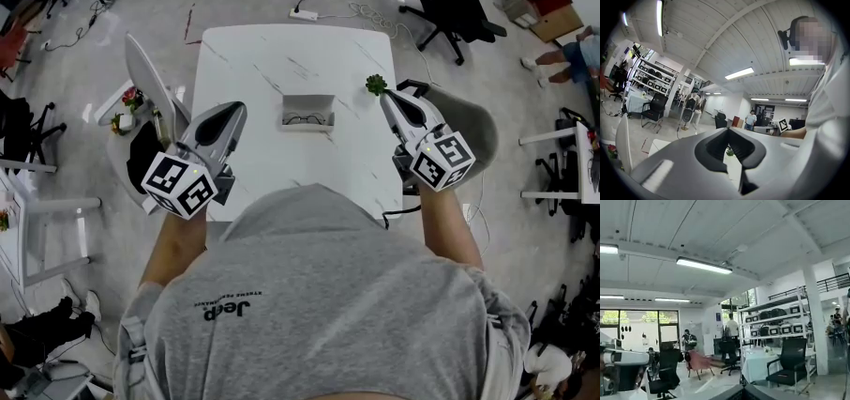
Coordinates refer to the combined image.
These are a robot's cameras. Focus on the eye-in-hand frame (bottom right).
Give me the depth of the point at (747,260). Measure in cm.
about 327 cm

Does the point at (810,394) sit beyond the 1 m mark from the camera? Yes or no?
yes

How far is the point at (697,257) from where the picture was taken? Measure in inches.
about 117 in

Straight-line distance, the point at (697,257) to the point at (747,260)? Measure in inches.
about 47 in

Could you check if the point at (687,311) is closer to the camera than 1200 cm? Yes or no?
yes

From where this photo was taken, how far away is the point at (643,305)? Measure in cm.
about 547 cm

